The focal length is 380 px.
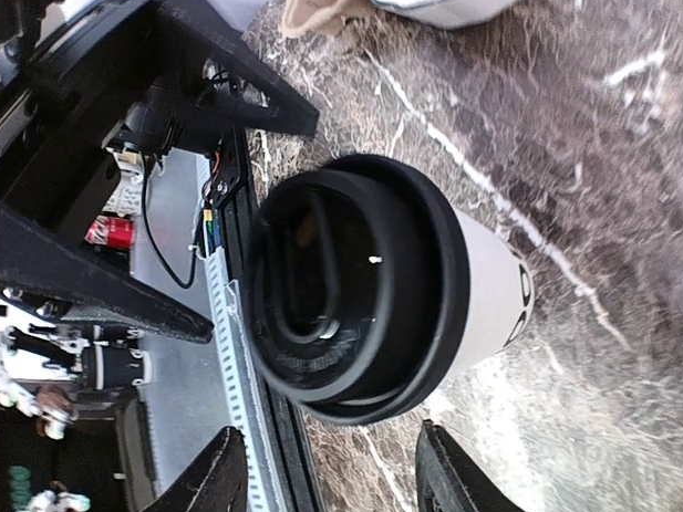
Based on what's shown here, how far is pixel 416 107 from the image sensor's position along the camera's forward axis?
9.47 inches

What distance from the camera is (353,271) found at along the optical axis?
102mm

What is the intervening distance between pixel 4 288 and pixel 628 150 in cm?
24.3

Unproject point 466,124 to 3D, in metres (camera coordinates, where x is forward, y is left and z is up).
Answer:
(0.212, -0.076, 0.079)

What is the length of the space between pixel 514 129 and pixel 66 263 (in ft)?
0.696

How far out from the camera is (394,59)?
26.0cm

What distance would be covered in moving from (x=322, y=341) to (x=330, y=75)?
281 mm

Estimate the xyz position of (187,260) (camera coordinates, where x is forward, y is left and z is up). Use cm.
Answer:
(50.0, 21.5, -0.6)

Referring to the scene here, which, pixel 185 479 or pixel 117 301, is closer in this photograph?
pixel 185 479

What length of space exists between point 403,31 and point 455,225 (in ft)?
0.751

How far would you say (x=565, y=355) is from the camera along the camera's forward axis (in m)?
0.158

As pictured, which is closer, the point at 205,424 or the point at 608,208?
the point at 608,208

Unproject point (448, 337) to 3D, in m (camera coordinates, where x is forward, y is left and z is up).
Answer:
(0.091, -0.027, -0.020)

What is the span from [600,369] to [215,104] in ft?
0.699

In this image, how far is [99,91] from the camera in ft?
0.344

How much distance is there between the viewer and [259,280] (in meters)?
0.126

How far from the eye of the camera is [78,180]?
122 mm

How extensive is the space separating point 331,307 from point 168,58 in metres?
0.121

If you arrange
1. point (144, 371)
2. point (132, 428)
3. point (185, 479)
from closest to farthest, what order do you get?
point (185, 479), point (144, 371), point (132, 428)

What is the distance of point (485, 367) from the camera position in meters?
0.189

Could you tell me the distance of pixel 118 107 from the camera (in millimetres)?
128

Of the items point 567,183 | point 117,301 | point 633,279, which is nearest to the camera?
point 117,301

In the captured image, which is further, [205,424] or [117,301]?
[205,424]
